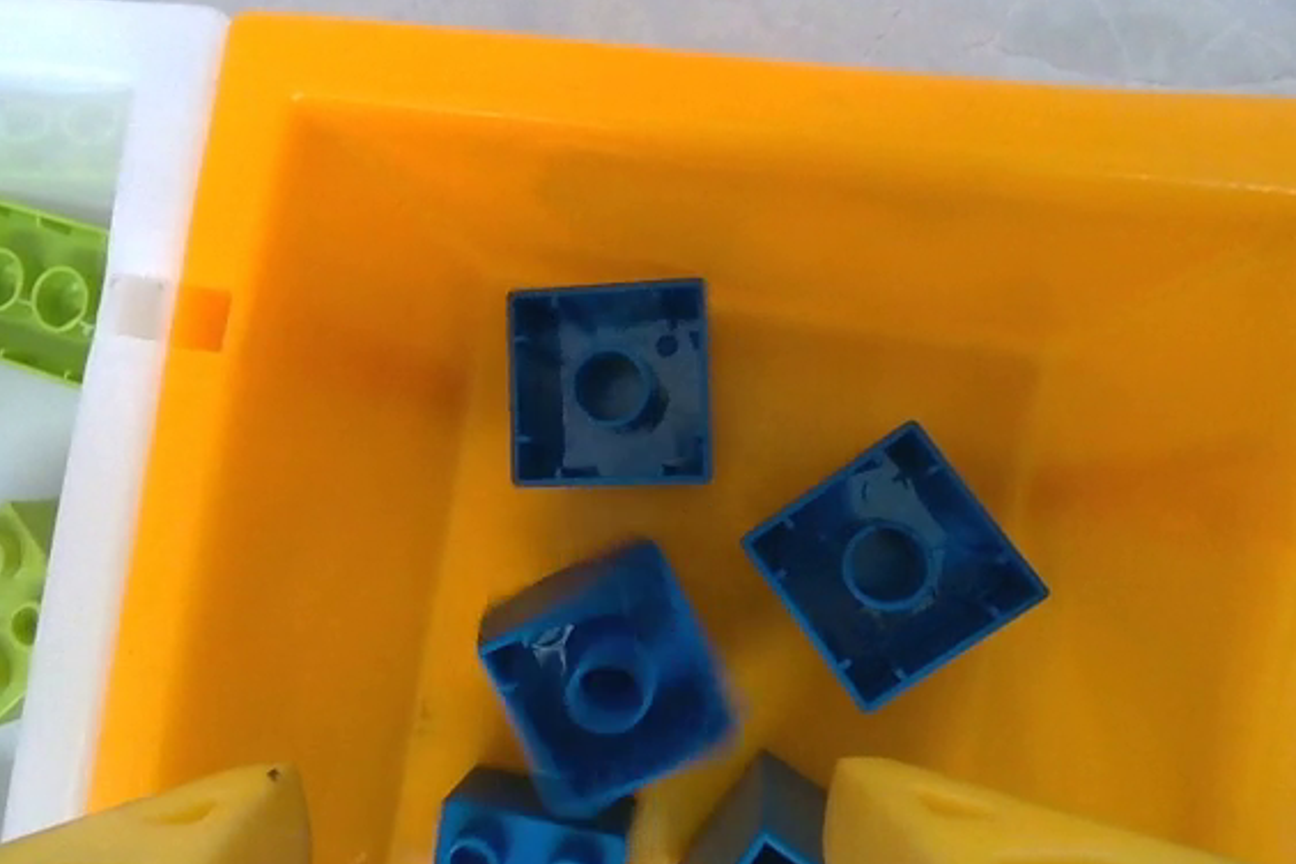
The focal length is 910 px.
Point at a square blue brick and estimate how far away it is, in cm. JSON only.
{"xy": [610, 361], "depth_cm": 14.4}
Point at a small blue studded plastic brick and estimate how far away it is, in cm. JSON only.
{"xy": [890, 564], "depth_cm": 13.4}
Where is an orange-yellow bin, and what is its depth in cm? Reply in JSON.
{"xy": [1048, 272], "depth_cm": 11.4}
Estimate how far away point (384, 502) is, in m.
0.141
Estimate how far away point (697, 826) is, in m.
0.160
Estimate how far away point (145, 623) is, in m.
0.100
